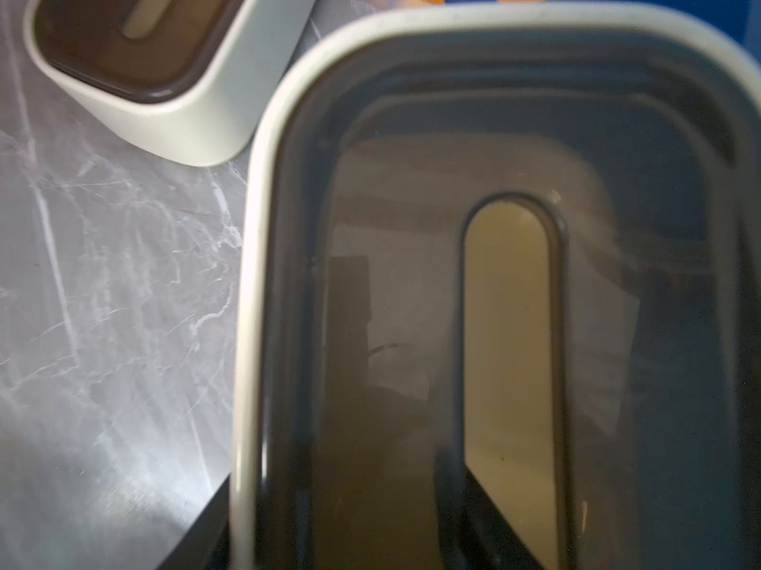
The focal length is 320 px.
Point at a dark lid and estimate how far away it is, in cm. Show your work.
Pixel: (139, 49)
Endpoints: (40, 51), (215, 51)
Size in the image = 215 - 40 = 175 px
Real size ≈ 9.7 cm
Distance from the camera = focal length · real size / size in the image = 320 · 9.7 / 175 = 17.7 cm
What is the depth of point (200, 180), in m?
0.240
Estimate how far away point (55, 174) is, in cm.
24.4
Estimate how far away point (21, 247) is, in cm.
23.7
